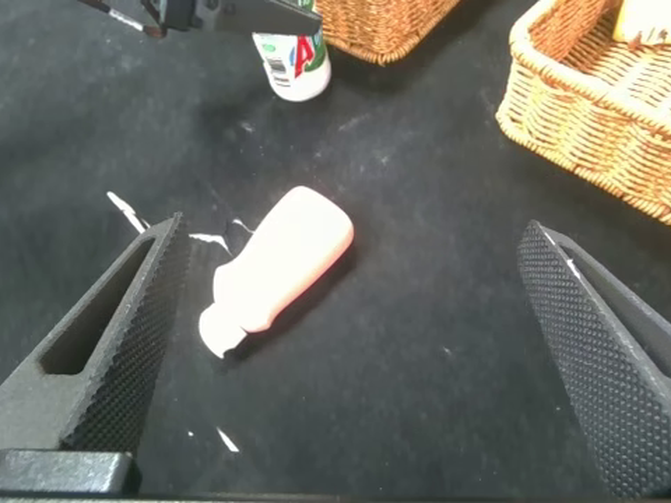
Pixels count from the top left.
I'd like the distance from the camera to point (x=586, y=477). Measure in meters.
0.223 m
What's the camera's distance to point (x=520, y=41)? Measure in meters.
0.265 m
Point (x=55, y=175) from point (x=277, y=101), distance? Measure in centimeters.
20.6 cm
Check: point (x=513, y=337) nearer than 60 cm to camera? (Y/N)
Y
